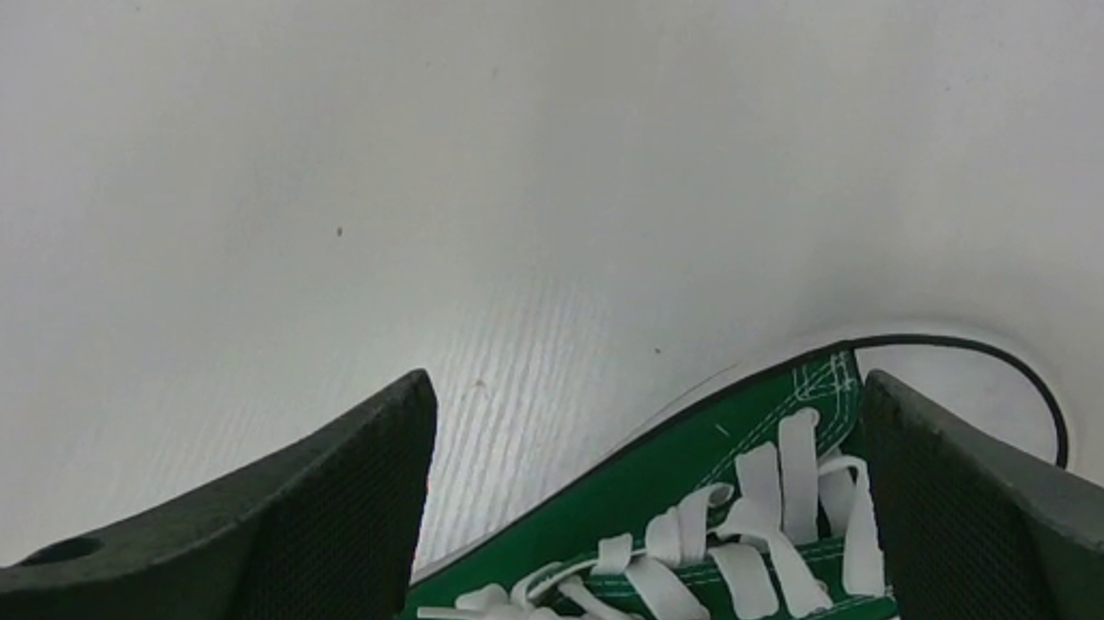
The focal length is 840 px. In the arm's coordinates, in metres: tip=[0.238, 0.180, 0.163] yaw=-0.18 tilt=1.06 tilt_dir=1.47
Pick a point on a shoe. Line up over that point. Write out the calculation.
Shoe: pixel (713, 552)
Going straight down, the gripper lands at: (706, 407)
Offset right in the image ≈ 0.004 m
Offset up in the image ≈ -0.040 m
Image right, in the arm's axes = (cos(yaw), sin(yaw)) = (cos(-0.18), sin(-0.18)) = (0.984, -0.179)
Image up, in the arm's axes = (-sin(yaw), cos(yaw)) = (0.179, 0.984)
Move = offset right × image right + offset up × image up = 0.004 × (0.984, -0.179) + (-0.040) × (0.179, 0.984) = (-0.003, -0.040) m
Goal = tip + move = (0.238, 0.180) + (-0.003, -0.040) = (0.235, 0.140) m
Length of the move = √((-0.003)² + (-0.040)²) = 0.040 m
Lined up already (within 0.02 m)? 0.040 ≥ 0.02, so no
